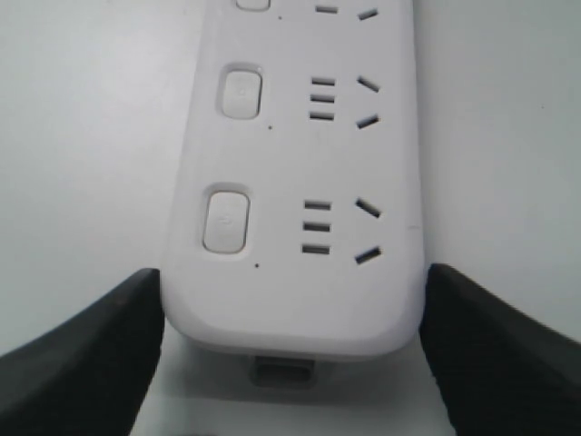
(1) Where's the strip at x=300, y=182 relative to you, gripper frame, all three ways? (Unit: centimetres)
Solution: right: 0.1 / up: 3.6 / forward: 0.5
